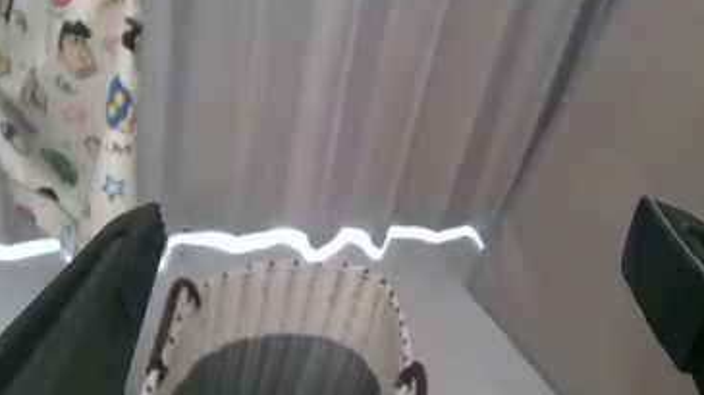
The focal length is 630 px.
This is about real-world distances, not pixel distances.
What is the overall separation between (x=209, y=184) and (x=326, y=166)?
323mm

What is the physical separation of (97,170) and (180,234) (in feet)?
3.525

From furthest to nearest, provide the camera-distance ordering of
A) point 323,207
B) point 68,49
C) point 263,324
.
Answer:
point 323,207
point 263,324
point 68,49

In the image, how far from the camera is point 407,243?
73.91 inches

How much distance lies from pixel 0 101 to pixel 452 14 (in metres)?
1.189

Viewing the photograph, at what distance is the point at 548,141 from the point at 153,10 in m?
0.969

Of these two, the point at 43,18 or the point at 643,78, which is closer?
the point at 43,18

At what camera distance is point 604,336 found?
1.375 m

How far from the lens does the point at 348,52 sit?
156.1 centimetres

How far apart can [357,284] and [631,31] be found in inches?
33.55

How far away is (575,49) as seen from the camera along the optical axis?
167.8 cm

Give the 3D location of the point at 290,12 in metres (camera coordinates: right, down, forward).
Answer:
(-0.140, -0.424, 1.453)

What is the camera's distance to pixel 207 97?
149.6 cm

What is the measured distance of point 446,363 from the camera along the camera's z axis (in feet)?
4.832

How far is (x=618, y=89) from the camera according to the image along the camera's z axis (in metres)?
1.379

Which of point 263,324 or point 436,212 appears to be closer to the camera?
point 263,324

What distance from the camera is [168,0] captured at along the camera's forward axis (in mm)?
1347

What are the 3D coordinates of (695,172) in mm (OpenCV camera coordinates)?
(674, -49, 1218)

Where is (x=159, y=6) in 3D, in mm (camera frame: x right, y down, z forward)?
(-408, -405, 1340)

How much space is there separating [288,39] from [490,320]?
88.8 centimetres

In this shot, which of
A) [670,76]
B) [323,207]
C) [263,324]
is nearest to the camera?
[263,324]

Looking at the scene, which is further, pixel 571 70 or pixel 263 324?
pixel 571 70

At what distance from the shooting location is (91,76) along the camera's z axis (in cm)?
58.0
